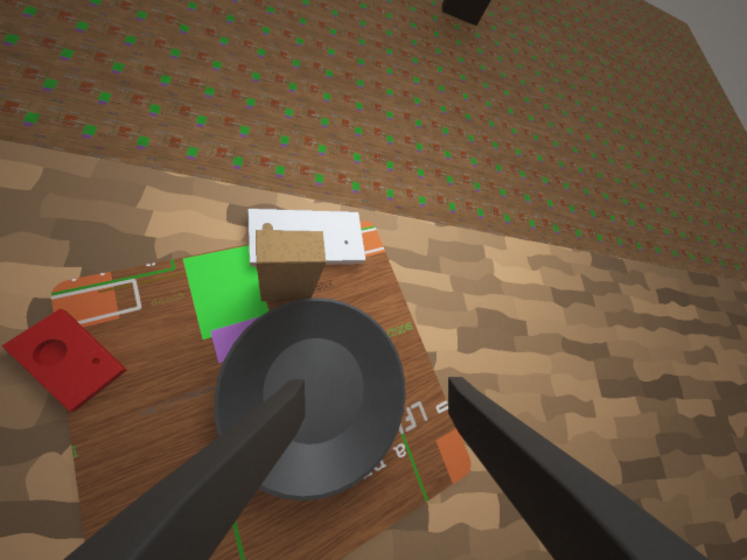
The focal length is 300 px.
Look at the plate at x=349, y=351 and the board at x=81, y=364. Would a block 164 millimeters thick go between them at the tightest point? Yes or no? no
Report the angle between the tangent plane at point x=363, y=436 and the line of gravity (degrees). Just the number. 58
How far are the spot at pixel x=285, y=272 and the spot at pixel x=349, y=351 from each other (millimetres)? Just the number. 120
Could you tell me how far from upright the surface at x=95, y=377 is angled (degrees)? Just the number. 90
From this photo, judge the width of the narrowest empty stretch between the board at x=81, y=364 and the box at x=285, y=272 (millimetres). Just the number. 120
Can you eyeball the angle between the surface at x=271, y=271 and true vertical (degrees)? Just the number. 0
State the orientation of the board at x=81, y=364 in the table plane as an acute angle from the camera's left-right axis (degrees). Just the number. 41
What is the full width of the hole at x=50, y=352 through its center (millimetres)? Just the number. 21
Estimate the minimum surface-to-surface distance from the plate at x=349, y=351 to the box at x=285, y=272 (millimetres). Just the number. 5
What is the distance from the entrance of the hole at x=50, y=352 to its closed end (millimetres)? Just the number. 7
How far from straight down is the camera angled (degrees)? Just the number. 26
